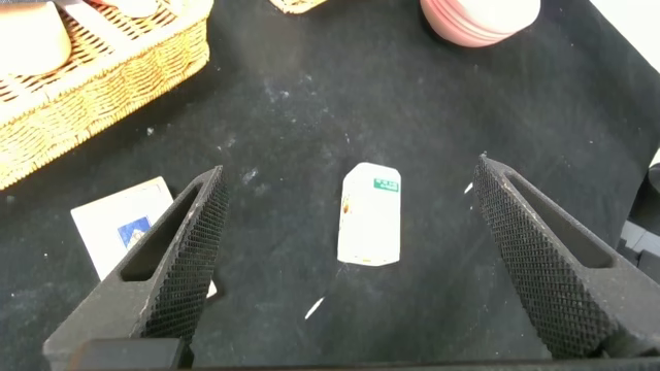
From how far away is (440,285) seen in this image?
313 mm

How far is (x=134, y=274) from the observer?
76 mm

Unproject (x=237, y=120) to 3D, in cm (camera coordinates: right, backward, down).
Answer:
(-7.8, -30.4, -5.9)

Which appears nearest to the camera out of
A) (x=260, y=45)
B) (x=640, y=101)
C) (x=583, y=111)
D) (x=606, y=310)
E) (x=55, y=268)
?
(x=606, y=310)

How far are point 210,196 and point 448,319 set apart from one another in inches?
10.94

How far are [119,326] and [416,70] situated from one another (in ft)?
1.310

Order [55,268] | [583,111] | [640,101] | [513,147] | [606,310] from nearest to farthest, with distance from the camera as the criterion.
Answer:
[606,310]
[55,268]
[513,147]
[583,111]
[640,101]

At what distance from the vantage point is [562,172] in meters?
0.418

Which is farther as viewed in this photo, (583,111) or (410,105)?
(583,111)

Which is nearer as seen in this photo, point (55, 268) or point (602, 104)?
point (55, 268)

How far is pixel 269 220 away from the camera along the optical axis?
11.18 inches

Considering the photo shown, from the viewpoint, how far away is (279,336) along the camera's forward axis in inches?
10.08

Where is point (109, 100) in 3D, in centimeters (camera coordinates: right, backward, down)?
(-16.0, -24.7, -6.3)

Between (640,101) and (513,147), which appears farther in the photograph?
(640,101)

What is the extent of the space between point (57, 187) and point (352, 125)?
0.832 ft

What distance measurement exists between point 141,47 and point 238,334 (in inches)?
8.51

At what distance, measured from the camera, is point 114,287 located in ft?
0.235

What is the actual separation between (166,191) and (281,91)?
14.6 centimetres

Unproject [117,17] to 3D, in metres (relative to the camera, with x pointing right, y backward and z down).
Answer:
(-0.178, -0.284, -0.144)

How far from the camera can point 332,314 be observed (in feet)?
0.898

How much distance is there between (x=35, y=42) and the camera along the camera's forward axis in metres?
0.227

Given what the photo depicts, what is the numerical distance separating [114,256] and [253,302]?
10.3cm

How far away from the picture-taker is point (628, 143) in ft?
1.568
